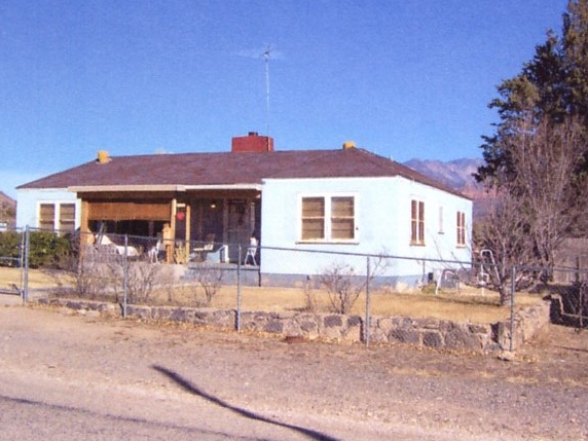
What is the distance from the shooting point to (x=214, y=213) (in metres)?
22.8

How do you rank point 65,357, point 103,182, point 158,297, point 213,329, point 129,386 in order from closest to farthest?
point 129,386 < point 65,357 < point 213,329 < point 158,297 < point 103,182

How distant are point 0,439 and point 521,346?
7.49m

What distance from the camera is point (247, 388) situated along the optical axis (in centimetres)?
843

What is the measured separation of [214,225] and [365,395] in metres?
15.1

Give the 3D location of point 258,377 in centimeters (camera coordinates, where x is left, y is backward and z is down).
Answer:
(43, -895, 190)

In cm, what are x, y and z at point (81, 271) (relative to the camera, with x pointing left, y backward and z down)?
(420, -1463, 102)

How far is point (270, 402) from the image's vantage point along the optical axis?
7821mm

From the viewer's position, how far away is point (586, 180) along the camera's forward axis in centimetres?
2758

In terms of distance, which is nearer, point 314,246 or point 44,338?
point 44,338

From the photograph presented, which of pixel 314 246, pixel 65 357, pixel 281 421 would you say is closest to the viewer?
pixel 281 421

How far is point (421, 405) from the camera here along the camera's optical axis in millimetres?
7718

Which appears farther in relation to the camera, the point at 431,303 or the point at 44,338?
the point at 431,303

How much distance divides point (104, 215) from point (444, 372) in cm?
1510

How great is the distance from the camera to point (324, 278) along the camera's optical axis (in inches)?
574

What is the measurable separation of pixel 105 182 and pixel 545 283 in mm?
13211

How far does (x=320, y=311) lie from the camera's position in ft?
42.3

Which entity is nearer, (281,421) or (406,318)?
(281,421)

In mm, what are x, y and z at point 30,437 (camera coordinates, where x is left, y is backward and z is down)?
(2216, -6216, 1823)

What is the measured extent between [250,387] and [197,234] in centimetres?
1479

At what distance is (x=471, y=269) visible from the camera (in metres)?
19.0

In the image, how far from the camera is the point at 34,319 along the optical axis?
13175 mm

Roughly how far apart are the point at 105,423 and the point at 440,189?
1760 centimetres
